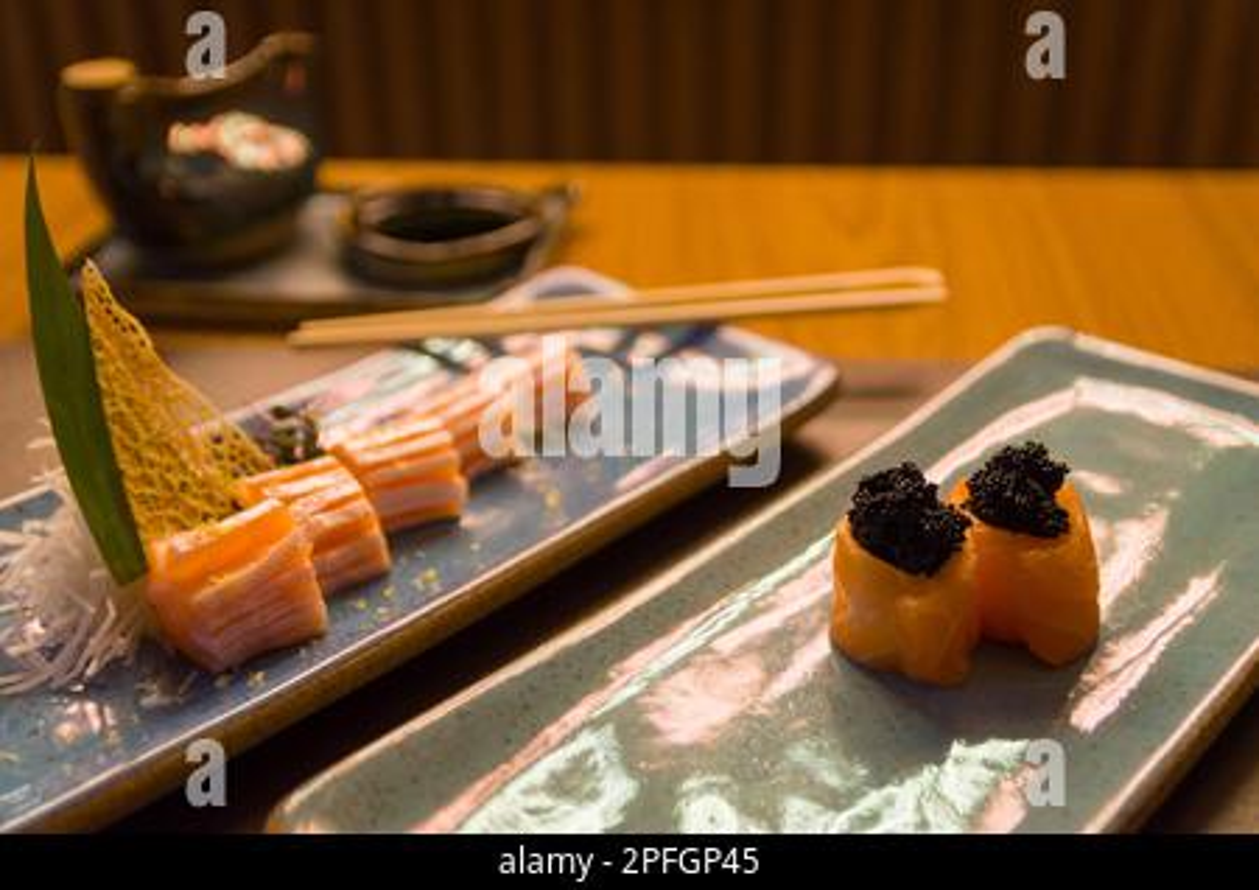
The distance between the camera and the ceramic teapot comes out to 81.6 cm.
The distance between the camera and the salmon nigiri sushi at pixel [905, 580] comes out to 57.9 cm.
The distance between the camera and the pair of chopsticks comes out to 75.1 cm.
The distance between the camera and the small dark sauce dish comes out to 83.6 cm.
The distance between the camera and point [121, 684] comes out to 58.9 cm.
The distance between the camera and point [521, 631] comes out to 62.1 cm.
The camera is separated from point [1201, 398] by 68.4 cm.
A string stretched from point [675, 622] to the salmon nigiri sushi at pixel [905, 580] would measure 6.3 cm.
